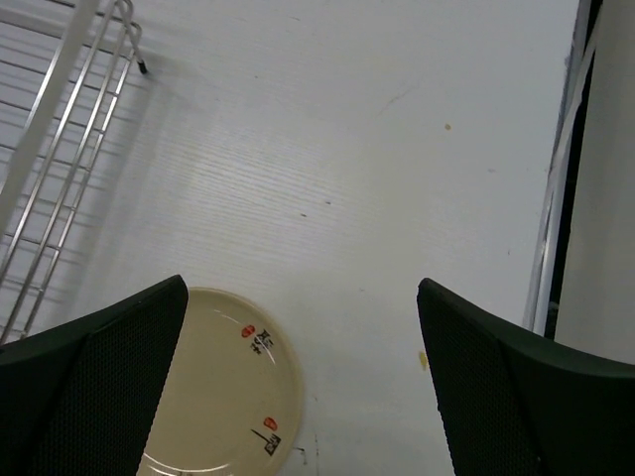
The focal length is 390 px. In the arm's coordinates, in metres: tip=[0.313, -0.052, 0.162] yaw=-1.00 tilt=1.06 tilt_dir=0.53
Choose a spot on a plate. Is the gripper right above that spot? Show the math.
Plate: pixel (219, 398)
Where the gripper would land: (295, 299)
Error right in the image ~ -0.055 m
Error up in the image ~ -0.072 m
Image right, in the arm's axes = (cos(yaw), sin(yaw)) = (cos(-1.00), sin(-1.00)) = (0.540, -0.841)
Image up, in the arm's axes = (-sin(yaw), cos(yaw)) = (0.841, 0.540)
Move = error right * image right + error up * image up = -0.055 * (0.540, -0.841) + (-0.072) * (0.841, 0.540) = (-0.090, 0.007) m
Goal = tip + move = (0.313, -0.052) + (-0.090, 0.007) = (0.223, -0.045) m
Length of the move = sqrt((-0.090)**2 + 0.007**2) = 0.090 m
Lined up (within 0.02 m)? 0.090 >= 0.02, so no
